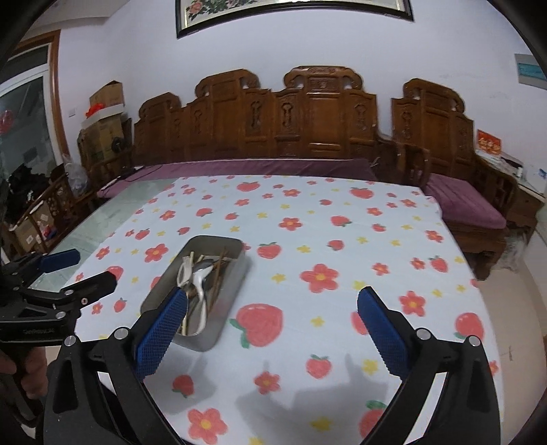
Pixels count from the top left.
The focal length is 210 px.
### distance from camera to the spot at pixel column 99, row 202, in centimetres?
134.4 cm.

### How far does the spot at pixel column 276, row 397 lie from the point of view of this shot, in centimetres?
20.5 cm.

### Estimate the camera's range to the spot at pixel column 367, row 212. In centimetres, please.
52.8 cm.

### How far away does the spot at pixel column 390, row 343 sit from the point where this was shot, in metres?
0.072 m.

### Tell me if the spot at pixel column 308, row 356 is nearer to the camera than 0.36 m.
Yes.

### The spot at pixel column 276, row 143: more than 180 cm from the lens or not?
No.

